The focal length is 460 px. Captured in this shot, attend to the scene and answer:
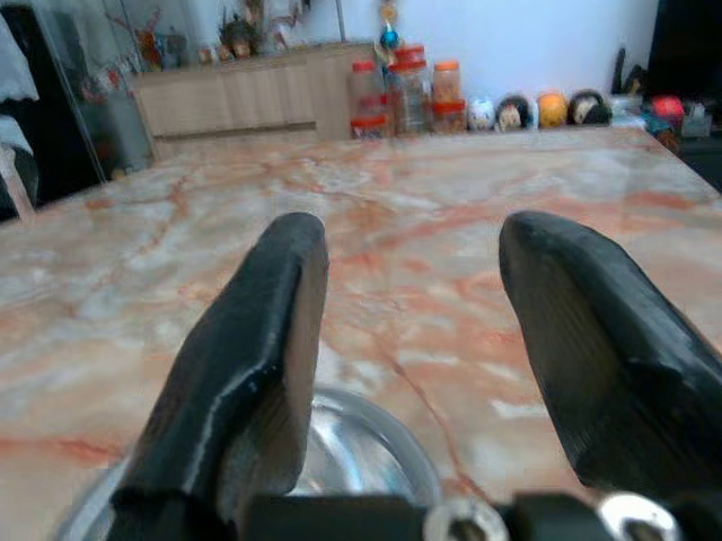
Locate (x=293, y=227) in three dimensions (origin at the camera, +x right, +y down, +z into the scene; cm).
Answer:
(-1.3, -0.7, 8.6)

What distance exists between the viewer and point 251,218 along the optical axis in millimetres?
558

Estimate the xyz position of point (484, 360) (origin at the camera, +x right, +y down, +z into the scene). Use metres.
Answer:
(0.073, 0.058, 0.268)

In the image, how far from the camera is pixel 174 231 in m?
0.547

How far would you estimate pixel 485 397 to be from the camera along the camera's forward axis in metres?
0.241

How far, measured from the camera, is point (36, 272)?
48.4 centimetres

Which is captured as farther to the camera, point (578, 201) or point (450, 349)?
point (578, 201)

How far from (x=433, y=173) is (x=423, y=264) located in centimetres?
28.2

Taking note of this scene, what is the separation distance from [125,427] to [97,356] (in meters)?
0.091

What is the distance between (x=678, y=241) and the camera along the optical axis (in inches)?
14.57

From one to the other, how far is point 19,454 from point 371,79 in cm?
137.1

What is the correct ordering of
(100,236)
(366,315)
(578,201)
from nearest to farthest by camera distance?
(366,315) → (578,201) → (100,236)

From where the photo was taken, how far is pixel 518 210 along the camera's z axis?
0.473 meters

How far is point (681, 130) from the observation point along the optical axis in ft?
4.022

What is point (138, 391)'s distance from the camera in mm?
281

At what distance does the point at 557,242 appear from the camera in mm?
75

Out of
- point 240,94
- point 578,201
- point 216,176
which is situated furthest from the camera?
point 240,94

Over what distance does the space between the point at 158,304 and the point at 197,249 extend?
11.4 cm

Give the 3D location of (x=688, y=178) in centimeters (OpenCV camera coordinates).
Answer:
(36.1, -9.1, 49.8)

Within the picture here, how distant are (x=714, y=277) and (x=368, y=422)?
28.2 centimetres

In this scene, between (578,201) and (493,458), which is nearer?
(493,458)

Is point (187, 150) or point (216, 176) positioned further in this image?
point (187, 150)

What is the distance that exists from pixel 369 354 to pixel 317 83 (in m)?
1.093
